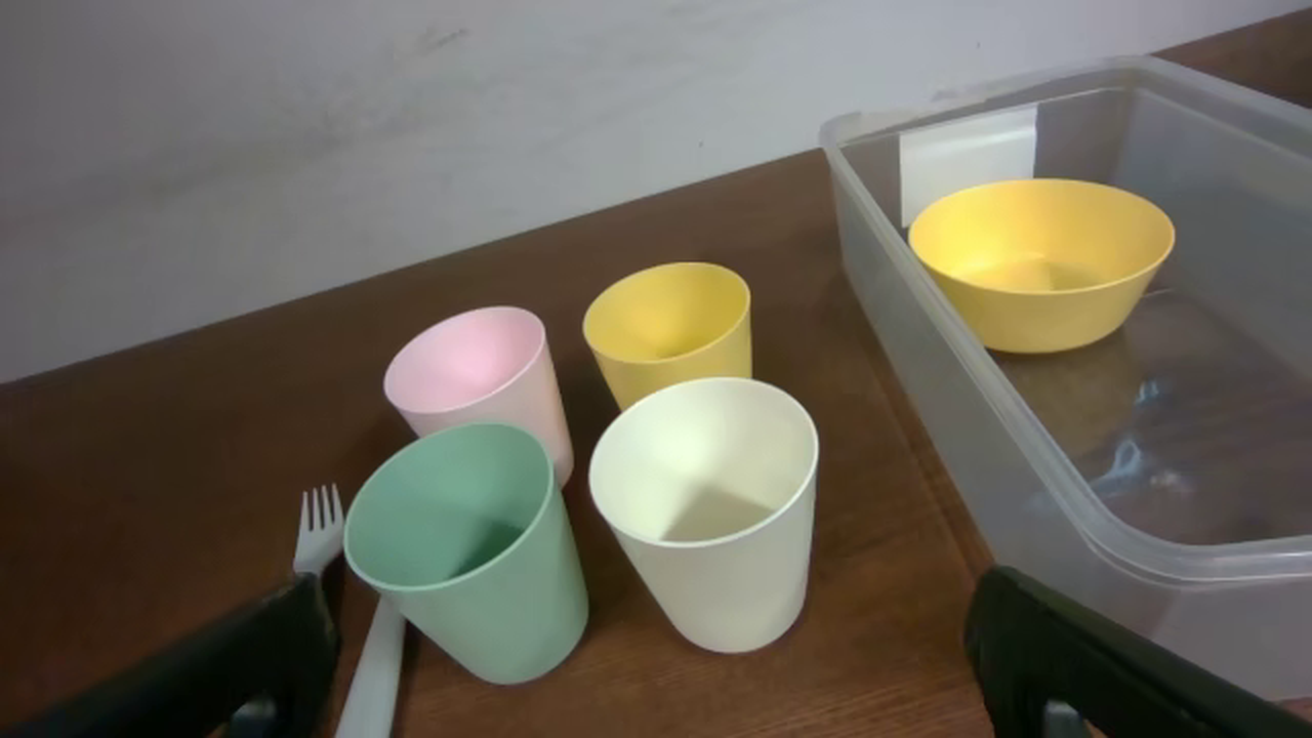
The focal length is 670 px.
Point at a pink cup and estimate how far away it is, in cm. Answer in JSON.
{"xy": [472, 372], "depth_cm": 34.0}
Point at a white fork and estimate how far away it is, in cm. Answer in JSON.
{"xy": [320, 503], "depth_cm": 37.6}
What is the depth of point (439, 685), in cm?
27.1
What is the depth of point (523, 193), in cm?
58.9
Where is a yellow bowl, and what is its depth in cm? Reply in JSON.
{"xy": [1040, 249], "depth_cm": 39.1}
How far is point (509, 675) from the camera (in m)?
0.258
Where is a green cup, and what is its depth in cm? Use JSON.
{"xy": [462, 552], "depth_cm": 29.1}
